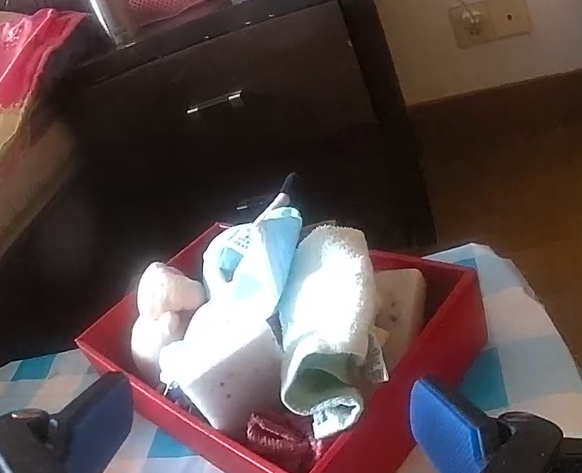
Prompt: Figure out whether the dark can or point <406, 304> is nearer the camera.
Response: There isn't a dark can in this view.

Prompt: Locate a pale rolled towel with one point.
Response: <328, 325>

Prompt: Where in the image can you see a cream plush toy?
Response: <163, 306>

